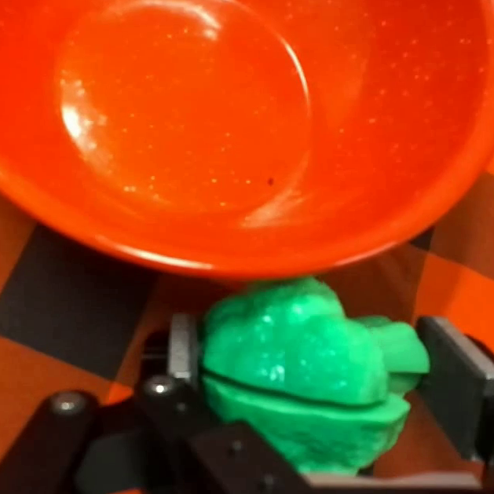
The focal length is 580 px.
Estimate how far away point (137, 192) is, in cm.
18.3
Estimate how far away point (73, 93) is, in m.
0.19
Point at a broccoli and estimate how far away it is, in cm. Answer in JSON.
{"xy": [300, 338], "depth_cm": 13.5}
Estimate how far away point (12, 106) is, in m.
0.17
